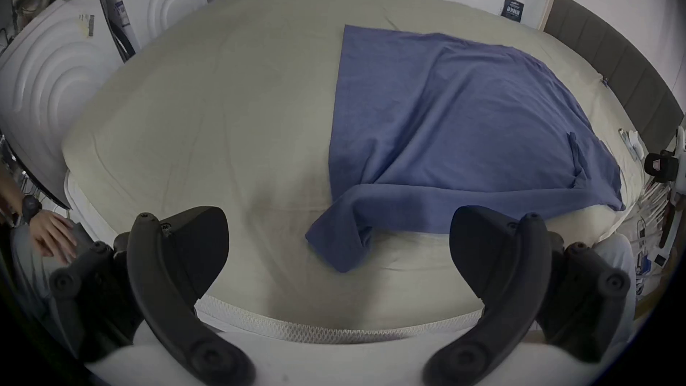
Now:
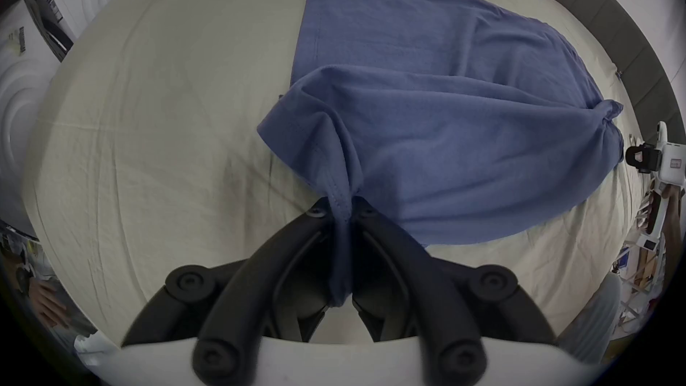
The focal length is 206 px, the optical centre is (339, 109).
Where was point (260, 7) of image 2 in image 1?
[316, 42]
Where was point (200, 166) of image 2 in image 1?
[292, 104]
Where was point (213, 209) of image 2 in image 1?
[299, 120]
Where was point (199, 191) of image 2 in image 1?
[291, 113]
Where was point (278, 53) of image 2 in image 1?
[331, 63]
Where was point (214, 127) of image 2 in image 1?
[300, 90]
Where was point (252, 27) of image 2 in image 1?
[314, 51]
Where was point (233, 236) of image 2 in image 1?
[310, 130]
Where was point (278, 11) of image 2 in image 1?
[327, 45]
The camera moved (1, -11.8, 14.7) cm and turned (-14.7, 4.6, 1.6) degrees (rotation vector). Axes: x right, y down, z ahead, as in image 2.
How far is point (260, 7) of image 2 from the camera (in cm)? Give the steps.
In image 1: (316, 42)
Lens distortion: too large to triangulate
Depth ≈ 21.8 cm
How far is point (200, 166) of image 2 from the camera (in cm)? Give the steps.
In image 1: (292, 104)
Lens distortion: too large to triangulate
Depth ≈ 12.3 cm
